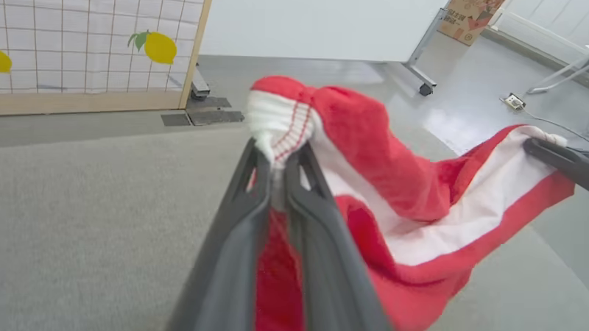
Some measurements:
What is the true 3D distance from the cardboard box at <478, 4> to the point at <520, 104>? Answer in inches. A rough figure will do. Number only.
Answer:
35
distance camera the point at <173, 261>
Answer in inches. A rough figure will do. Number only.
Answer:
12
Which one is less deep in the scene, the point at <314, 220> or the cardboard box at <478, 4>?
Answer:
point at <314, 220>
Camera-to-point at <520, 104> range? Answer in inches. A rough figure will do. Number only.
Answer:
83
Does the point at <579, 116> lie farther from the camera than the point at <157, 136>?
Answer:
Yes
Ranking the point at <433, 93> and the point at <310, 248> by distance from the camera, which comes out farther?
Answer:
point at <433, 93>
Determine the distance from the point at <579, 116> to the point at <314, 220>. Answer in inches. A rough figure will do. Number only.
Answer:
117
